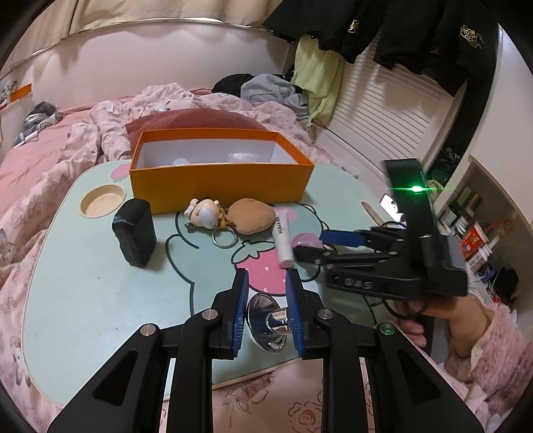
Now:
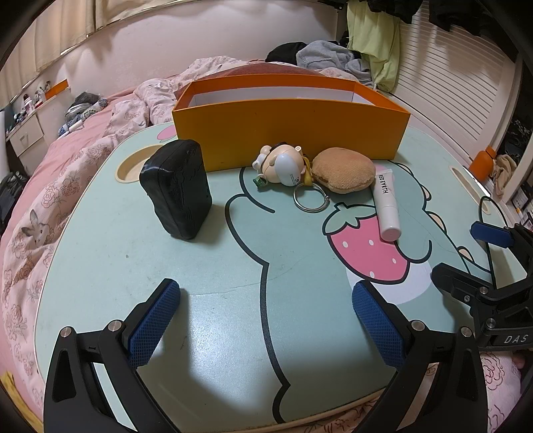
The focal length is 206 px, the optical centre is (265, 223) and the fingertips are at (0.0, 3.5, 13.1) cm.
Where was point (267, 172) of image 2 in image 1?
[194, 219]
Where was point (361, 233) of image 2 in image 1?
[260, 262]
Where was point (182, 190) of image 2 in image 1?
[139, 235]
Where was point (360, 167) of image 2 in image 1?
[260, 215]
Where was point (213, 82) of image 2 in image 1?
[159, 133]
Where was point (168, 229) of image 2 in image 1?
[128, 260]
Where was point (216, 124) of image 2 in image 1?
[159, 182]
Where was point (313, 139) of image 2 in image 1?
[231, 189]
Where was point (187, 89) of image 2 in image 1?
[139, 140]
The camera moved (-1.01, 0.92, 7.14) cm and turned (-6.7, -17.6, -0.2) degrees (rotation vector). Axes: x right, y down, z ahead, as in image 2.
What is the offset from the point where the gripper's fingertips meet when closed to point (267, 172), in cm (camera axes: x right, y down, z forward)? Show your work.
In image 1: (194, 219)
Lens distortion: too large to triangulate
Depth ≈ 15.4 cm
Right of the camera = (x - centre x) × depth / focal length = (267 - 265) × 15.4 / 206 = 0.1 cm
Down from the camera = (y - centre y) × depth / focal length = (172 - 223) × 15.4 / 206 = -3.8 cm
From the fingertips = (right, down, depth) - fingertips = (0.1, -3.8, 15.4) - (0.0, 3.5, 13.1) = (0.1, -7.3, 2.3) cm
Is that point where the fingertips would close? no
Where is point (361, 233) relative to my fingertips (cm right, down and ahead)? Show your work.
In image 1: (260, 262)
Lens distortion: too large to triangulate
Depth ≈ 13.9 cm
Right of the camera ≈ 7.1 cm
Down from the camera ≈ 0.8 cm
From the fingertips = (right, down, depth) - fingertips = (7.1, 0.8, 13.9) - (0.0, 3.5, 13.1) = (7.1, -2.7, 0.8) cm
Is that point where the fingertips would close? no
